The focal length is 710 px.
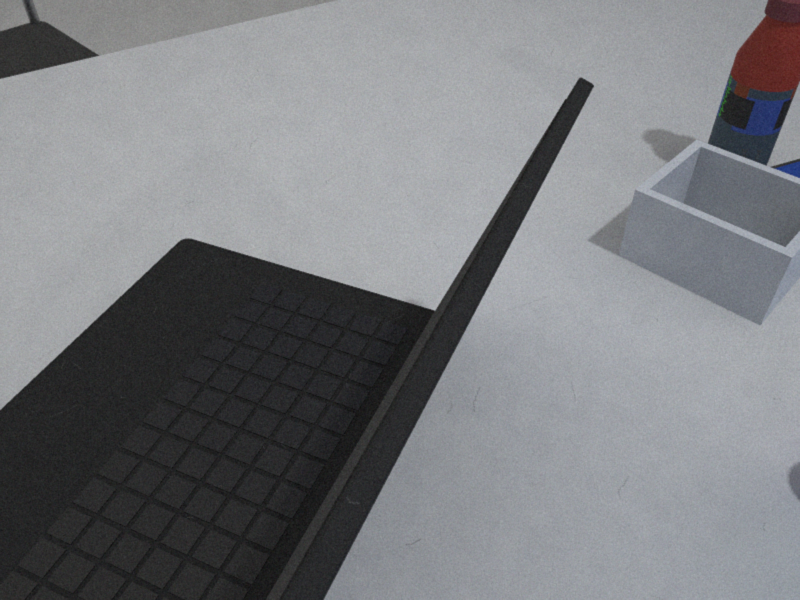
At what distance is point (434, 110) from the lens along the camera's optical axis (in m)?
0.70

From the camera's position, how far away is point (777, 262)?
448 millimetres

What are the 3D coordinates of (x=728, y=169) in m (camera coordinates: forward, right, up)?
(0.528, 0.243, 0.096)

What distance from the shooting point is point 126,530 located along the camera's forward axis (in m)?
0.36

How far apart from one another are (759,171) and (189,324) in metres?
0.41

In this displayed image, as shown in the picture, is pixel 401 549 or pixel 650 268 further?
pixel 650 268

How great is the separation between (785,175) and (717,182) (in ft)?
0.16

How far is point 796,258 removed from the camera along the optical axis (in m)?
0.46

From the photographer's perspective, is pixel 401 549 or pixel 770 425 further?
pixel 770 425

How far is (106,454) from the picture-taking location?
399mm

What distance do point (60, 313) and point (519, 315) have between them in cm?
31.9

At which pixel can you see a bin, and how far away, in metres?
(711, 242), 0.474 metres

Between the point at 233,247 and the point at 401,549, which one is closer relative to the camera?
the point at 401,549

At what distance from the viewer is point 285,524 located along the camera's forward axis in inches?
14.36

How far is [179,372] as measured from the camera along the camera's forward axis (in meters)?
0.44

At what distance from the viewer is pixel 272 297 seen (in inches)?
19.25

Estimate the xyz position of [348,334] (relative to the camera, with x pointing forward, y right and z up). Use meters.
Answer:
(0.462, -0.033, -0.022)

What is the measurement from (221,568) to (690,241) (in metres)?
0.36
